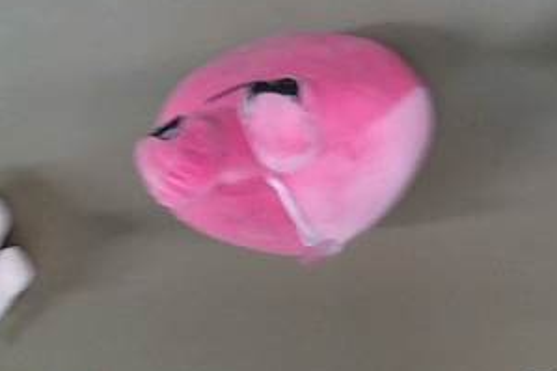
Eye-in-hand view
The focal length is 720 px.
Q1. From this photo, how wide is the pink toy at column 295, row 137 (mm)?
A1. 151 mm.

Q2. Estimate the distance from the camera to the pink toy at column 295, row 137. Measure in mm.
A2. 368 mm.

